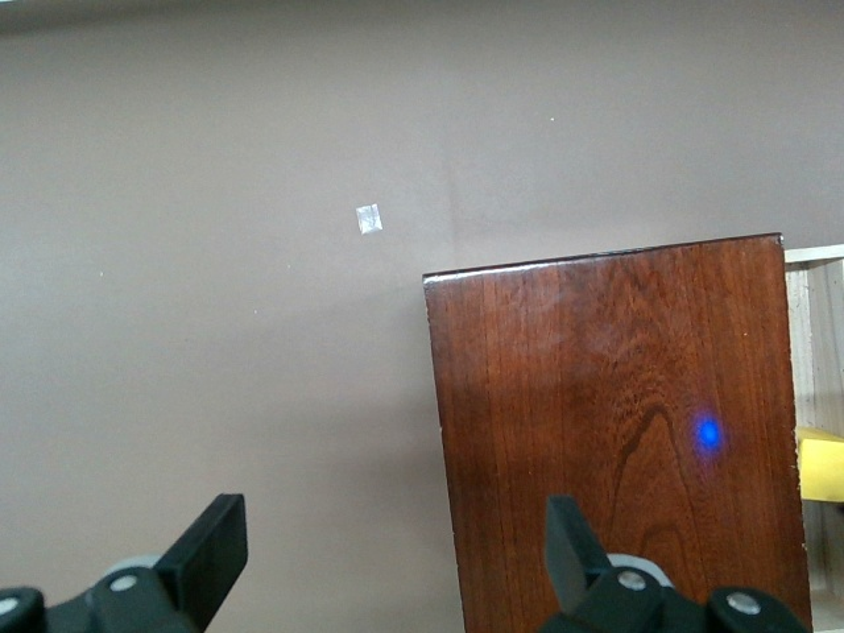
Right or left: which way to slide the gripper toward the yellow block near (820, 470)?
Right
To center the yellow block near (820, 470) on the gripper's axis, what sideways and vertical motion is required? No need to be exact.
33 centimeters to the right; 8 centimeters down
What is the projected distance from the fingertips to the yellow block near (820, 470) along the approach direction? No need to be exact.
Roughly 24 centimeters
